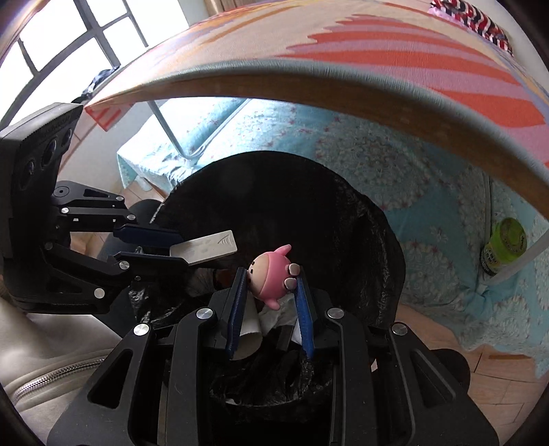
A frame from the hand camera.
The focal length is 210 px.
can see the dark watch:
No.
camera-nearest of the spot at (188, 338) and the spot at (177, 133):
spot at (188, 338)
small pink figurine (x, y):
(271, 274)
